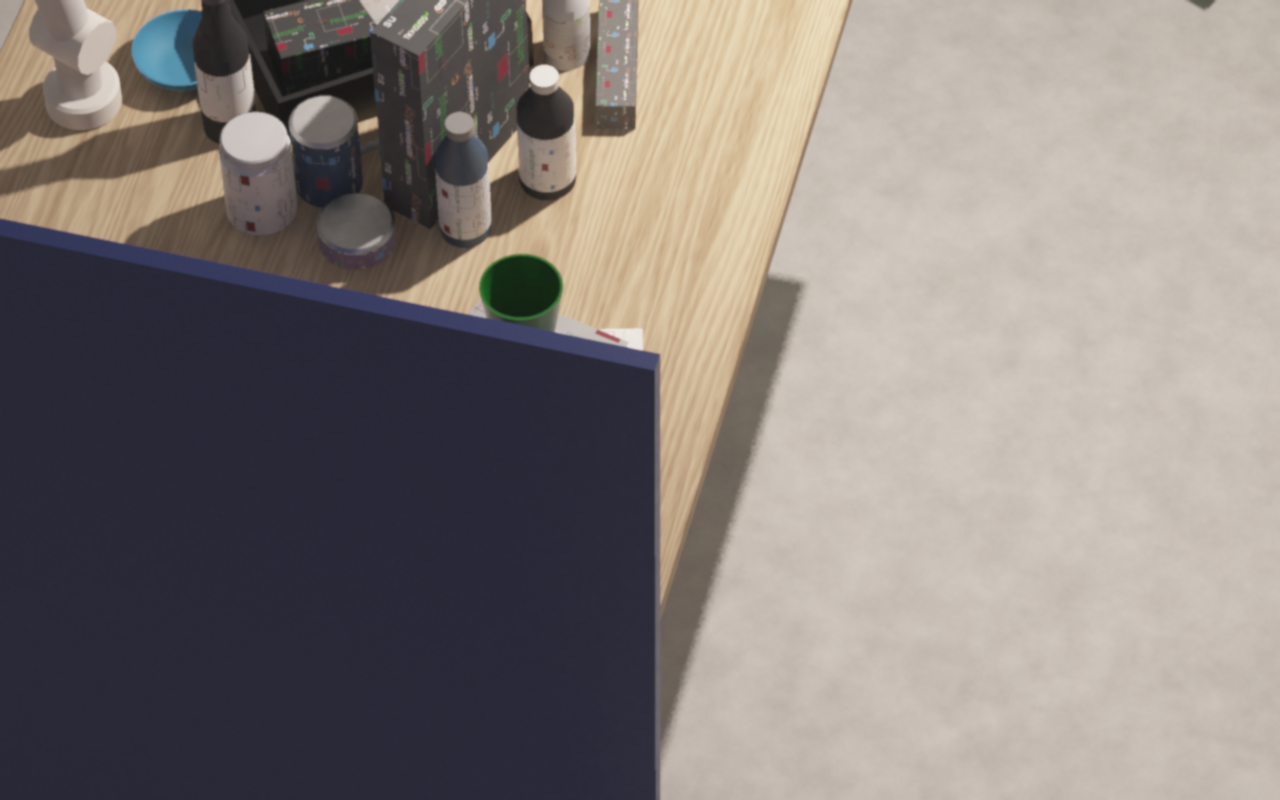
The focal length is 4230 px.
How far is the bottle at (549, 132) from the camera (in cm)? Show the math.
Actual span ≈ 6.3 cm
Edge pixels: (517, 133), (574, 132)
Span in pixels = √((574 - 517)² + (133 - 132)²) = 57 px
Depth = focal length × actual span / span in pixels = 4230 × 6.3 / 57 = 467.5 cm
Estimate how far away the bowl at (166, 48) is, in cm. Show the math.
Actual span ≈ 6.9 cm
Edge pixels: (132, 47), (192, 50)
Span in pixels = √((192 - 132)² + (50 - 47)²) = 60 px
Depth = focal length × actual span / span in pixels = 4230 × 6.9 / 60 = 486.4 cm
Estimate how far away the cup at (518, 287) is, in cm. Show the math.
Actual span ≈ 8.5 cm
Edge pixels: (480, 280), (561, 296)
Span in pixels = √((561 - 480)² + (296 - 280)²) = 83 px
Depth = focal length × actual span / span in pixels = 4230 × 8.5 / 83 = 433.2 cm
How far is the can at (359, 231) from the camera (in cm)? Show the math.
Actual span ≈ 8.4 cm
Edge pixels: (317, 231), (395, 231)
Span in pixels = 395 - 317 = 78 px
Depth = focal length × actual span / span in pixels = 4230 × 8.4 / 78 = 455.5 cm
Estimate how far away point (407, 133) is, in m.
4.495
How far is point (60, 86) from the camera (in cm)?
467.3
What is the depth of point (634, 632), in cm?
425.6
